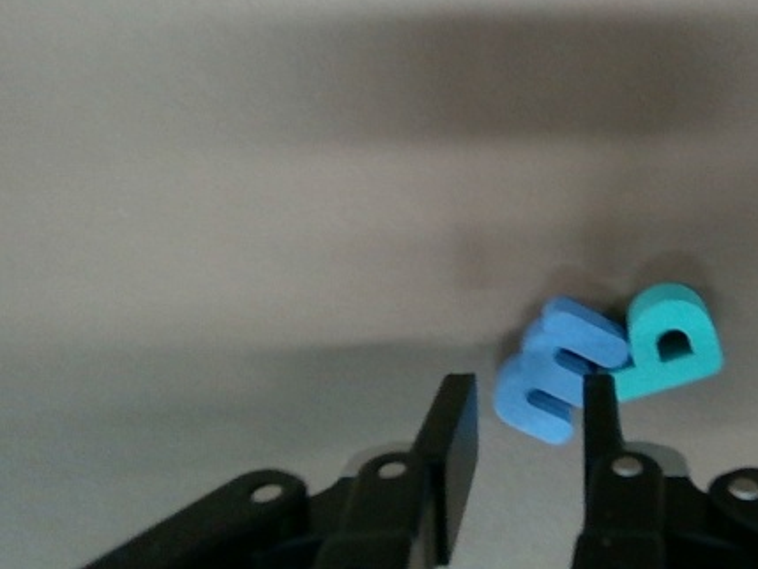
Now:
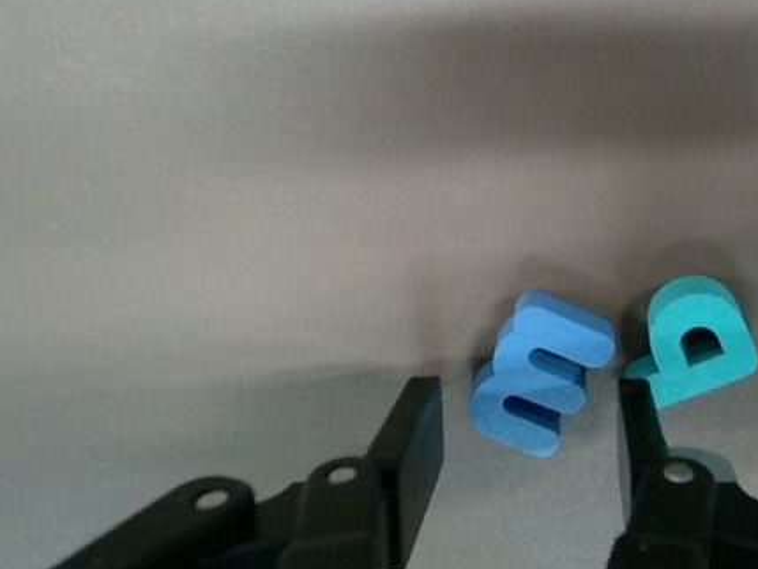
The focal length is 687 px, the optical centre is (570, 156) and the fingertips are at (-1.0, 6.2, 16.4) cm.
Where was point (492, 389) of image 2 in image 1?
[519, 384]
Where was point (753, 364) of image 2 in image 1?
[717, 364]
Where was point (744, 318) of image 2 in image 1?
[713, 323]
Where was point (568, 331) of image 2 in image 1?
[588, 333]
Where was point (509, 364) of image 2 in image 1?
[535, 361]
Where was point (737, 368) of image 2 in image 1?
[703, 367]
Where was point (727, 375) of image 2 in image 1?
[693, 373]
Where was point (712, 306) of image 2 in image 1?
[686, 311]
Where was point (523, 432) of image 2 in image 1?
[543, 422]
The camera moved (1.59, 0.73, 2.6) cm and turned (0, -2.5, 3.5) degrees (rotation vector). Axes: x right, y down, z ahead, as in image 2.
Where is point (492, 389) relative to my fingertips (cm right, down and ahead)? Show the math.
In image 1: (519, 384)
Lens distortion: small
With the camera's turn undone = (519, 384) rotated by (0, 2.5, -3.5) degrees = (563, 385)
Disparity in x = 563 - 492 = 71 px
Pixels from centre = 563 - 570 = -7 px
Depth = (focal length * move right - pixels from centre * move ahead) / disparity = (687 * 1.59 - (-7) * 2.6) / 71 = (1092.33 - (-18.2)) / 71 = 1110.53 / 71 = 15.6 cm
Right of the camera = (x - centre x) * depth / focal length = (492 - 570) * 15.6 / 687 = -1.8 cm
Down from the camera = (y - centre y) * depth / focal length = (389 - 156) * 15.6 / 687 = 5.3 cm
From the fingertips = (right, down, depth) - fingertips = (-1.8, 5.3, 15.6) - (-1.0, 6.2, 16.4) = (-0.8, -0.9, -0.8) cm
Between the fingers? yes
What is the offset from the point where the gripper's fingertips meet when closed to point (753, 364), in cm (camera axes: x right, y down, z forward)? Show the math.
In image 1: (717, 364)
Lens distortion: small
With the camera's turn undone = (717, 364) rotated by (0, 2.5, -3.5) degrees = (761, 356)
Disparity in x = 761 - 753 = 8 px, too small to triangulate
Depth by eye ~ 14.9 cm
Right of the camera = (x - centre x) * depth / focal length = (753 - 570) * 14.9 / 687 = 4.0 cm
Down from the camera = (y - centre y) * depth / focal length = (364 - 156) * 14.9 / 687 = 4.5 cm
From the fingertips = (right, down, depth) - fingertips = (4.0, 4.5, 14.9) - (-1.0, 6.2, 16.4) = (5.0, -1.7, -1.5) cm
Between the fingers? no
